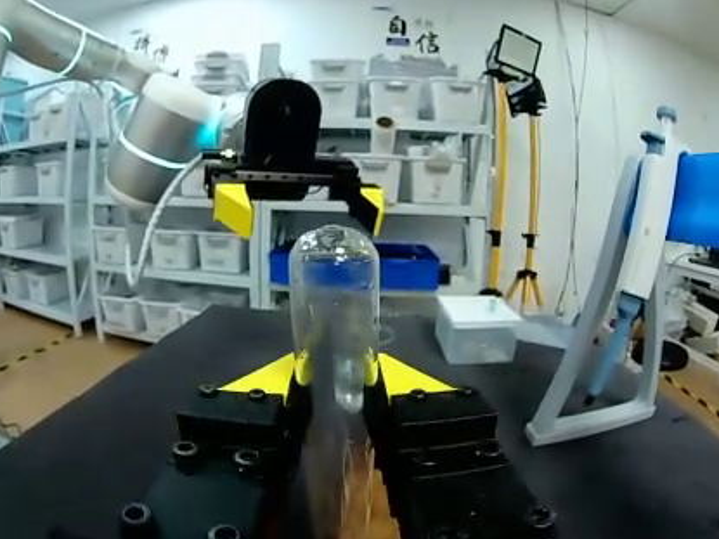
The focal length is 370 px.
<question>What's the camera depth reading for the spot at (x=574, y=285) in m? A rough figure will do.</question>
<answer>about 2.3 m</answer>
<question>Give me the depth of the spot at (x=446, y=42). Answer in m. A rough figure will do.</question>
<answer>about 2.1 m</answer>
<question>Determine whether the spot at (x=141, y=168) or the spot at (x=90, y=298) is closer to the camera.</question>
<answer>the spot at (x=141, y=168)</answer>
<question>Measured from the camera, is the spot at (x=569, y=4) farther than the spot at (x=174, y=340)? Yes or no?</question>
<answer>yes</answer>
